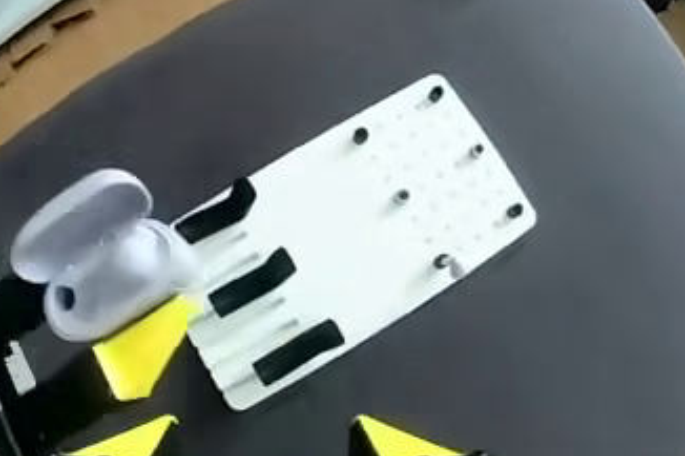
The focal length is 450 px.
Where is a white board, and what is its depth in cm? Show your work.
Location: (362, 242)
Endpoints: (286, 154), (391, 322)
Size in pixels = sqrt((391 - 286)^2 + (322 - 154)^2) = 198 px
True size ≈ 15.7 cm
Depth = focal length * true size / size in pixels = 450 * 15.7 / 198 = 35.7 cm
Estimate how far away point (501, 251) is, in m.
0.34
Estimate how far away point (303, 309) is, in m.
0.34
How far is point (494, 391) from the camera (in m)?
0.33
